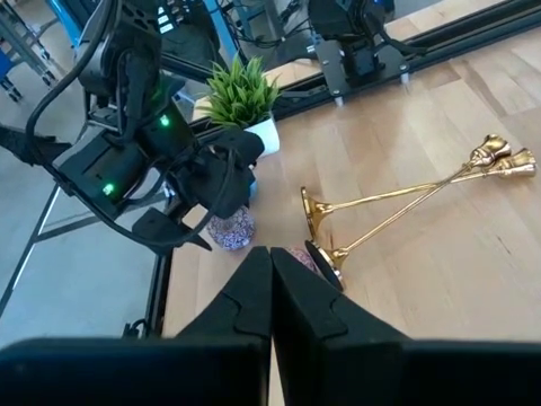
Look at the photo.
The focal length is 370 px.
Can you tell how far the surface at (51, 221) is from the camera?
Answer: 92 inches
At what distance from the camera does the surface at (96, 229) appear?
Answer: 82 inches
What's the depth to the surface at (390, 107)?
Answer: 23 inches
Give the depth of the surface at (292, 162) relative to the camera.
Answer: 23 inches
I want to know how far the surface at (78, 69) is from the camera.
Answer: 12 inches
The surface at (43, 320) is further than the surface at (395, 76) by how much?
Answer: 45 inches
Measure how far the surface at (390, 107) and the surface at (78, 69) are from each other.
Answer: 18 inches
